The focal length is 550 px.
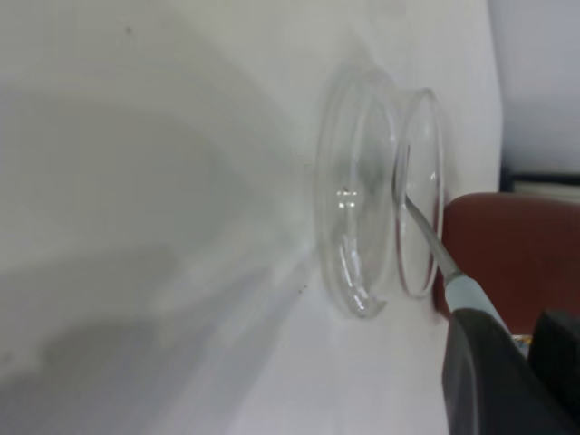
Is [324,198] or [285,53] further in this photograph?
[324,198]

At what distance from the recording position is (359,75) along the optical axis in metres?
0.199

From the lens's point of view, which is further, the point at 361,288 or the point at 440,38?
the point at 440,38

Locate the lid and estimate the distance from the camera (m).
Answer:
(349, 263), 0.202 m

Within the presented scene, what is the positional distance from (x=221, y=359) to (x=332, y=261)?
70mm

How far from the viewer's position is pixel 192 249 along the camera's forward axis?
0.111m

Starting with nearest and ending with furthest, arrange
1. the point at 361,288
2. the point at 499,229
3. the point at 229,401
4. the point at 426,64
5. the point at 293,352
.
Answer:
1. the point at 229,401
2. the point at 293,352
3. the point at 361,288
4. the point at 426,64
5. the point at 499,229

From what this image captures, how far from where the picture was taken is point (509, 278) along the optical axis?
33.3 centimetres

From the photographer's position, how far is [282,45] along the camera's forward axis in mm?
141

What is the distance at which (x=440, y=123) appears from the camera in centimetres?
36.6

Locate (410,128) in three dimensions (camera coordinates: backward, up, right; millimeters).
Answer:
(-278, 48, 57)

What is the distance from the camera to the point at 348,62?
0.613 feet

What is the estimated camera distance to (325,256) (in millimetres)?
179

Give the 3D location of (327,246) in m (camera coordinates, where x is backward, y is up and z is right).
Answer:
(-0.180, -0.007, 0.010)

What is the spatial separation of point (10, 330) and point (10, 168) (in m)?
0.021

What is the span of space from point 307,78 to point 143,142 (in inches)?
2.90

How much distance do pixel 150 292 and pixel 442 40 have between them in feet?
1.037

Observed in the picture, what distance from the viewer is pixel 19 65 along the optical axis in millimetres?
72
